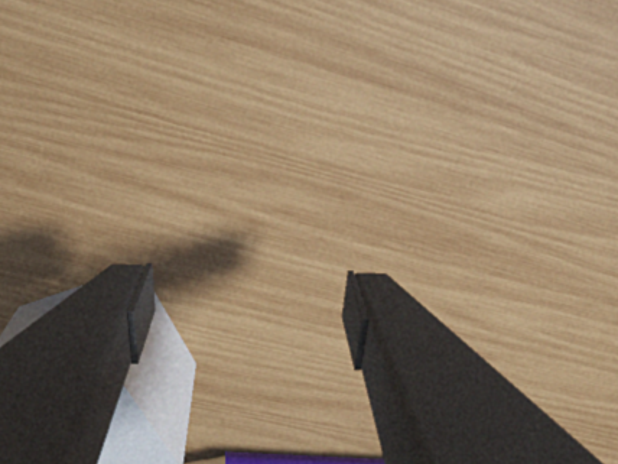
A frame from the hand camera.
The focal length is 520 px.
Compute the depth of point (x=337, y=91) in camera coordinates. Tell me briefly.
Depth: 4.6 in.
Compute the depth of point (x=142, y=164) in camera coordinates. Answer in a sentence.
That's 4.7 in.
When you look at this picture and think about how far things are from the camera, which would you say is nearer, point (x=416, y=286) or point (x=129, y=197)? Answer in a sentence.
That's point (x=129, y=197).
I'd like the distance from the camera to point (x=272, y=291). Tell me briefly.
Looks like 5.5 in.
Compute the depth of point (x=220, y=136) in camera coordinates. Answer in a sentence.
It's 4.7 in away.
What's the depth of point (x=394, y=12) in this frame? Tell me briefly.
Depth: 4.4 in.
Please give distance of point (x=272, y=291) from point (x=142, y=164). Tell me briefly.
Somewhere around 1.9 in.
